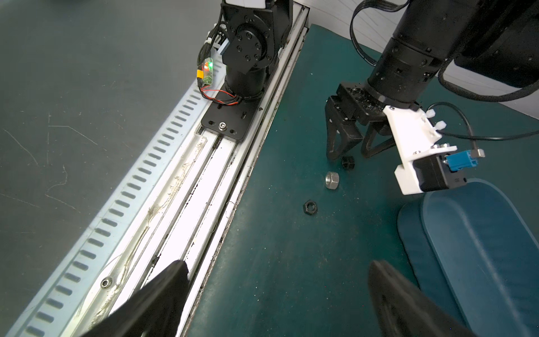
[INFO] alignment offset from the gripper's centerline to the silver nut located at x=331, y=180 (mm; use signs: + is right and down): (+90, +68)
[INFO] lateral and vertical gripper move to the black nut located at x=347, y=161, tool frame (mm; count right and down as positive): (+127, +57)
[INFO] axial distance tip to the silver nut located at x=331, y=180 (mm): 199
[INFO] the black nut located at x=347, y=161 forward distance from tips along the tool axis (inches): 9
